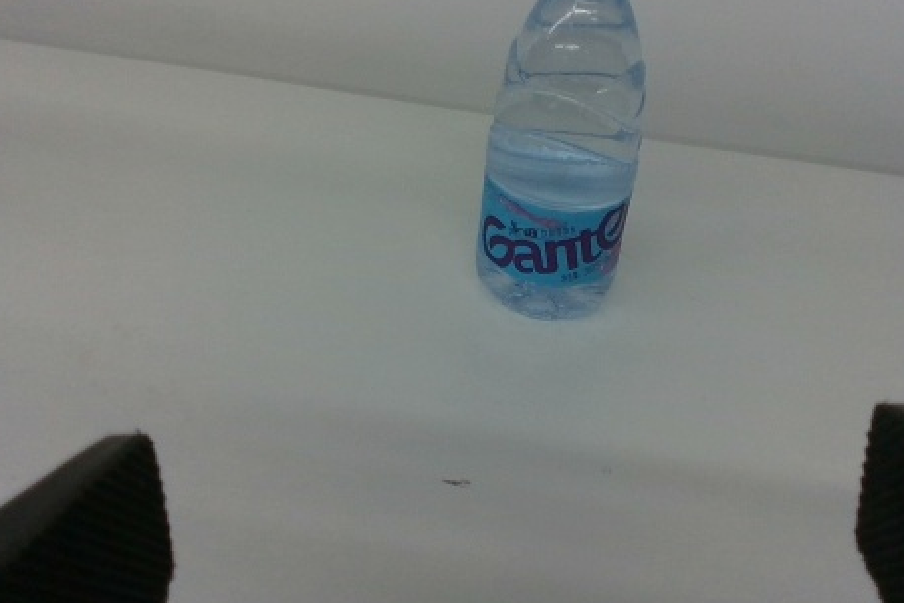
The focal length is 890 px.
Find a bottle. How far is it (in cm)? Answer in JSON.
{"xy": [564, 141], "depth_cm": 34.3}
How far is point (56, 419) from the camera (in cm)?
32.0
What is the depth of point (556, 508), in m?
0.310
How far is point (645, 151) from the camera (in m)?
0.561
